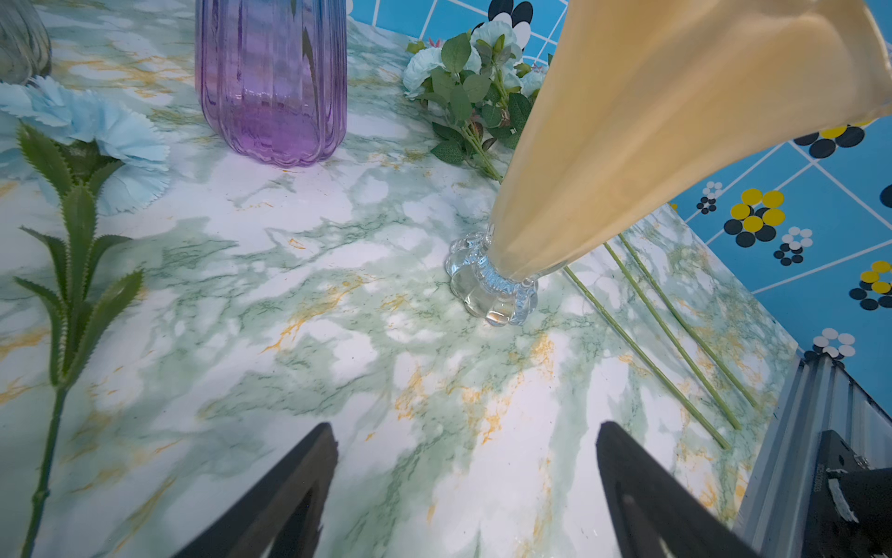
Prompt: Sweeping the thin stem at (661, 293) away from the vase at (271, 47) means moving it which way in the image, left or right?
Response: Right

Prompt: To crop the small bloom at (144, 179) out of this picture while leaving the thin stem at (661, 293) in, which edge, right or left, should the crop come from?
Response: Left

Prompt: Which direction, left or right, in the camera's frame, would you tell someone to slide the gripper so it sits level with the vase at (271, 47) side to side?
Response: Left

Prompt: Sweeping sideways from the photo's centre, which direction gets you to the edge without ever passing the small bloom at (144, 179), left or right?
Response: Right

